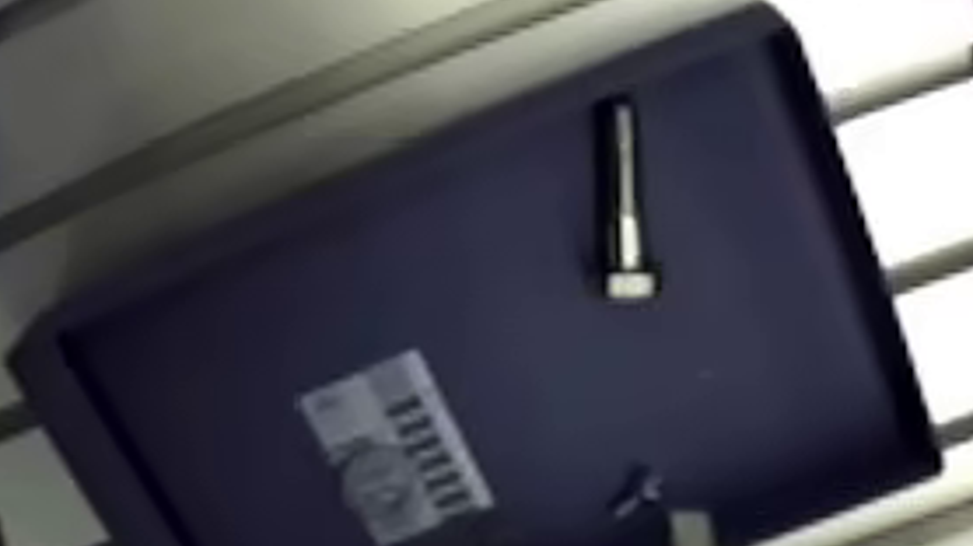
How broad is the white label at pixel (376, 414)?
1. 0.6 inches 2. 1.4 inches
2
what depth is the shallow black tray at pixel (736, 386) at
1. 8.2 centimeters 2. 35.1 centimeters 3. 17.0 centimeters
2
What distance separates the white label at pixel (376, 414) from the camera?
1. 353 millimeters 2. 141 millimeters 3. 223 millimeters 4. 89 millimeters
1
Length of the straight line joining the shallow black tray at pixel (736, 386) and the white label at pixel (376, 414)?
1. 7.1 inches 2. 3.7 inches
2
